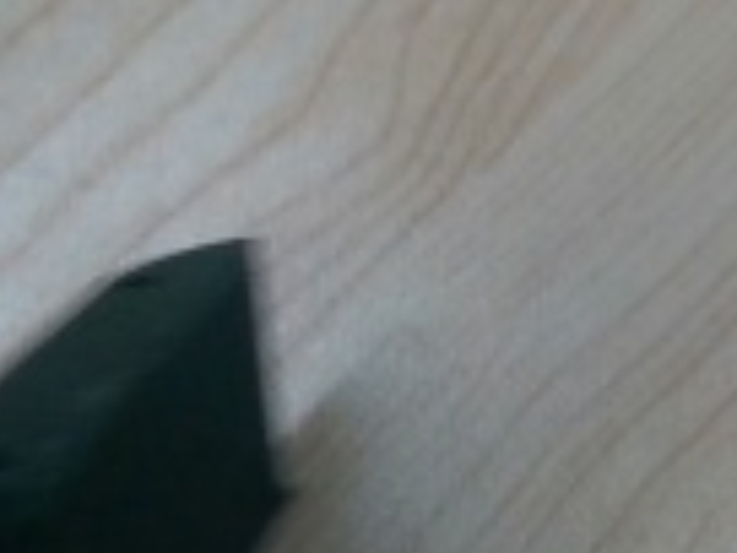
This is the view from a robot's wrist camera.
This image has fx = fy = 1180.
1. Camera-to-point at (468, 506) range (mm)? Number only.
104
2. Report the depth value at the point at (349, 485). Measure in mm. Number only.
107
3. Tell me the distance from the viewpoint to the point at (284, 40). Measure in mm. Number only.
129
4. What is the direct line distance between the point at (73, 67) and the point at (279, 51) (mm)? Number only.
21
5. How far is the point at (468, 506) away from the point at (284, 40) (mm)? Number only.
54
